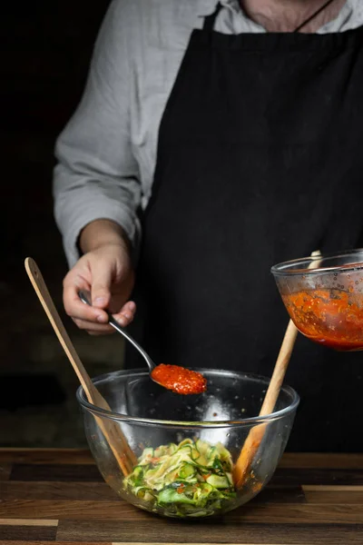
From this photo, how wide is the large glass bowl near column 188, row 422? roughly 0.23 metres
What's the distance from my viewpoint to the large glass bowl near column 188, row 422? 1.20 metres, roughly.
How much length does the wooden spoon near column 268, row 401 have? Best guess, 0.27 metres.
